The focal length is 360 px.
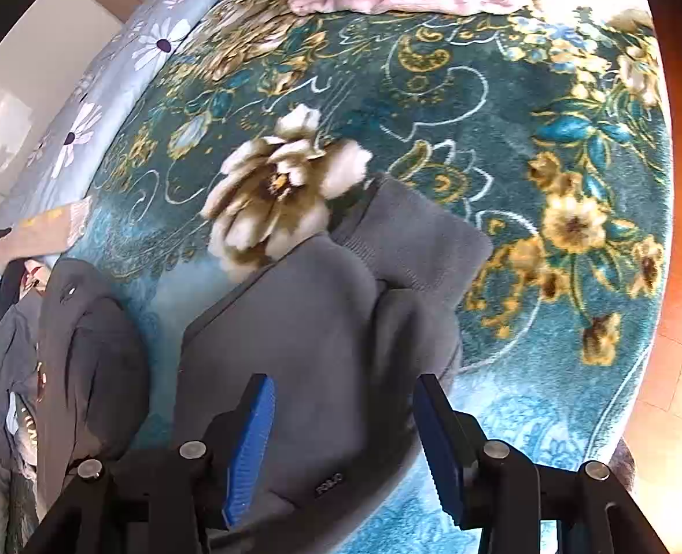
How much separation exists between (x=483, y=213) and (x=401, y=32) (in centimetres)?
21.6

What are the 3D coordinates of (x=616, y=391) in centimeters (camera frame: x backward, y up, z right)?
(-13.9, -5.9, 14.7)

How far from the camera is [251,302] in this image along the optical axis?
18.9 centimetres

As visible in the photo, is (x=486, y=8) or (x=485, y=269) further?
(x=486, y=8)

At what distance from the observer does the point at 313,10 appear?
1.154 feet

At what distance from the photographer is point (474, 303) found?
18.9cm

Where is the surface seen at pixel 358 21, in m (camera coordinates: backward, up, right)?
(-0.318, 0.284, 0.020)

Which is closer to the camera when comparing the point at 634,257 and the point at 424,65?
the point at 634,257

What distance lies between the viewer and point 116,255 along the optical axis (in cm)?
38.4

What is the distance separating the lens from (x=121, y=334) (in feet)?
0.91

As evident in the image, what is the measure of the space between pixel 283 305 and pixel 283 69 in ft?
0.97

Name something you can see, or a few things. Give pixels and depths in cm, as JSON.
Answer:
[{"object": "blanket", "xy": [544, 125], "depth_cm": 20.1}, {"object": "grey trousers", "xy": [319, 350], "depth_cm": 17.8}]

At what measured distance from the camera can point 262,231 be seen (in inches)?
10.68

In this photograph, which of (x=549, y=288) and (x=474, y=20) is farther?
(x=474, y=20)

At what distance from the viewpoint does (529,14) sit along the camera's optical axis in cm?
23.1

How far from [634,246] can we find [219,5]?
2.745ft

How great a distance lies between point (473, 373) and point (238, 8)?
2.322 feet

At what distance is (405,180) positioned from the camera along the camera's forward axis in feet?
0.75
